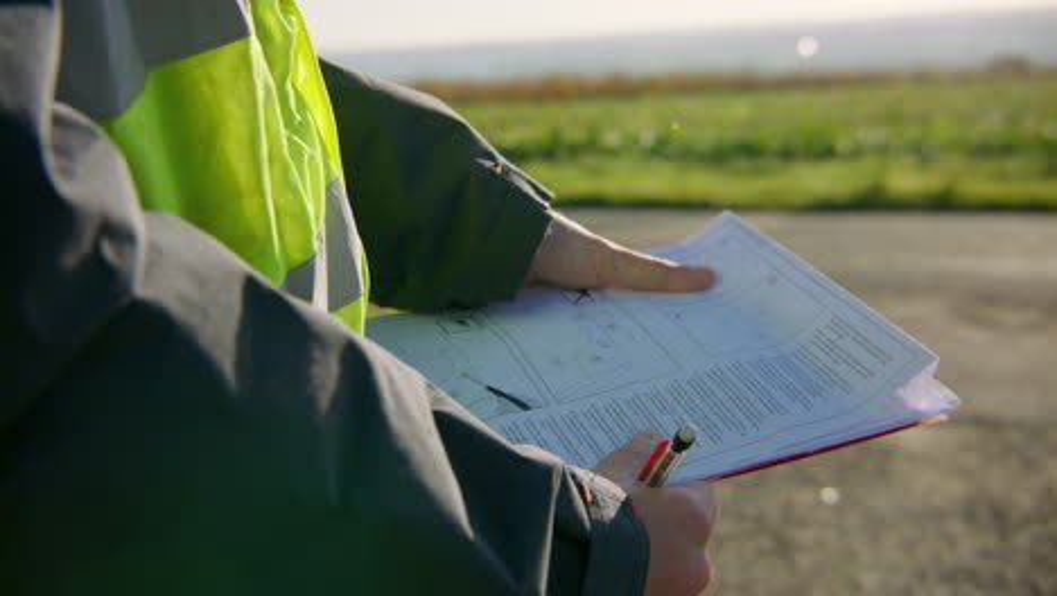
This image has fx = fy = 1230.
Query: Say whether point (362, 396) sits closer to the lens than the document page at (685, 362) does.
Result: yes
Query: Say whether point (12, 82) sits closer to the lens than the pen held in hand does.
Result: yes
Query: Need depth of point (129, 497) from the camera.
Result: 50.6 cm
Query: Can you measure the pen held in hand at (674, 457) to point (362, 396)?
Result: 20.7 cm
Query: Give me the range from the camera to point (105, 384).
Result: 50.3 cm
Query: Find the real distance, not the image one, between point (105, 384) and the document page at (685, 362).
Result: 41.4 cm
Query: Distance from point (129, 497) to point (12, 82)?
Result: 17.2 cm
